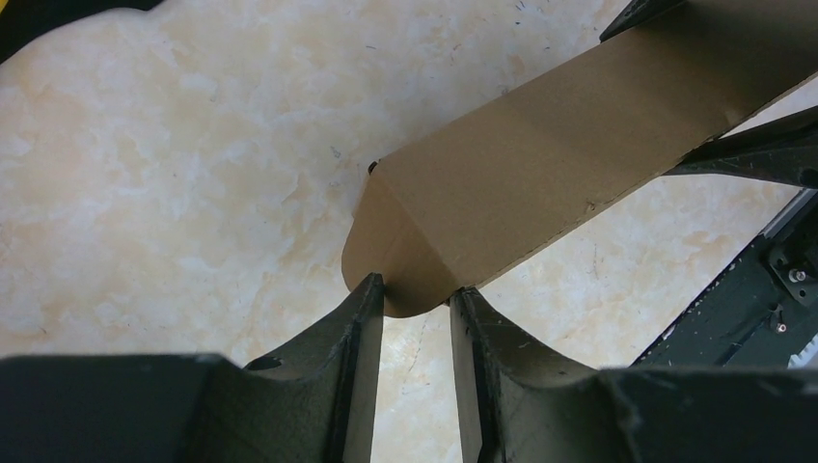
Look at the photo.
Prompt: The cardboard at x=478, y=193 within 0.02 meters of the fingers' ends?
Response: no

